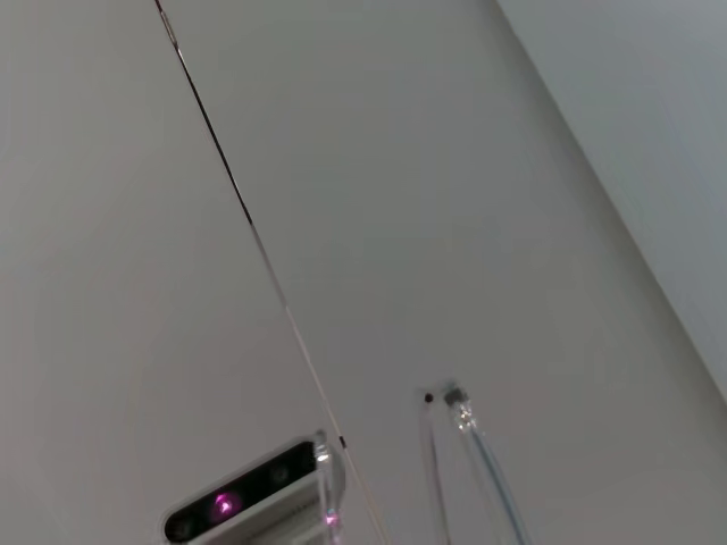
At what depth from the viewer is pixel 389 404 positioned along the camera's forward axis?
0.636 metres

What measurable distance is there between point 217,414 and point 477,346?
0.248 metres

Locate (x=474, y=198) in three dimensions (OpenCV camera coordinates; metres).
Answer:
(0.101, -0.075, 0.675)

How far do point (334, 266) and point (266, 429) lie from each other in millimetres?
164

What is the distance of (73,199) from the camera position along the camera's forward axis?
658 millimetres

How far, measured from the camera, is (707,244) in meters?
0.584

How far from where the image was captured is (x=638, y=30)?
55.8cm

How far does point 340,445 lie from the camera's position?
2.056 ft

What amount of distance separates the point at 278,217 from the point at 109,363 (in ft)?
0.672

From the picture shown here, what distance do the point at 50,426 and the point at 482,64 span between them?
0.536 metres

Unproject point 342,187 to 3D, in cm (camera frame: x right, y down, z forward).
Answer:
(-2.8, -8.5, 67.0)

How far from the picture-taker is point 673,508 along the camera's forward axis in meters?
0.627

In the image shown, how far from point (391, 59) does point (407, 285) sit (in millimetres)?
232

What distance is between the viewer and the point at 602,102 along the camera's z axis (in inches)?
24.52

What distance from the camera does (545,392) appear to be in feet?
2.112

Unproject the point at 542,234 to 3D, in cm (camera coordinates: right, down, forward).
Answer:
(16.7, -3.9, 67.2)

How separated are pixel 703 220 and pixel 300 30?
1.379 ft

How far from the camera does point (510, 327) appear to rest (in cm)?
65.4
